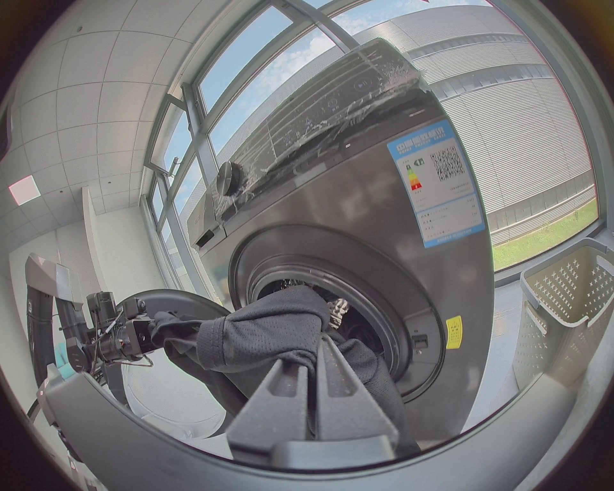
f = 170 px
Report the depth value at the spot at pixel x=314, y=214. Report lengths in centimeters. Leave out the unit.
20.1
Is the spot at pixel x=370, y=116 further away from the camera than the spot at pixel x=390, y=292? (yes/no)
no
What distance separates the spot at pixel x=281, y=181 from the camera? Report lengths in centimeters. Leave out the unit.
20.6
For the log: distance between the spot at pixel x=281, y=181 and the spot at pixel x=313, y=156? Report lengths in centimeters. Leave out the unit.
5.5
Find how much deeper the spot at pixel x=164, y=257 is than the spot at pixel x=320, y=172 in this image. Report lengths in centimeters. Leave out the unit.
243.8
